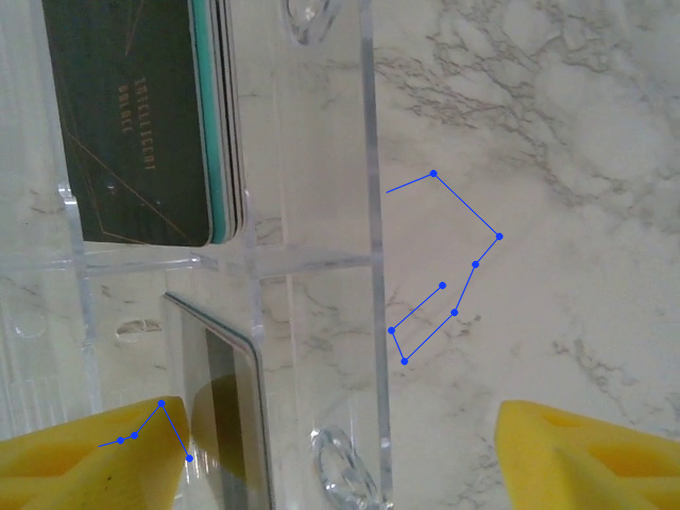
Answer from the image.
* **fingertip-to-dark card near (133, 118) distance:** 3 inches.
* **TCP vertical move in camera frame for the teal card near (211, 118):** Up.
